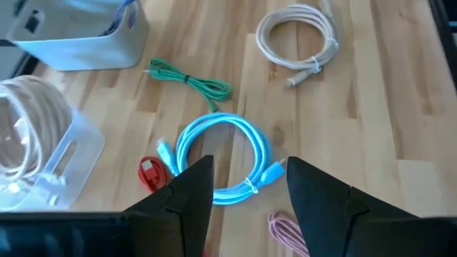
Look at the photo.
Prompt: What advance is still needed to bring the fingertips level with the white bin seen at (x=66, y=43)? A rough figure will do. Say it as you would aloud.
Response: Twenty-nine centimetres

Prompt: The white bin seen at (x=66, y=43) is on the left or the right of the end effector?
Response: Left

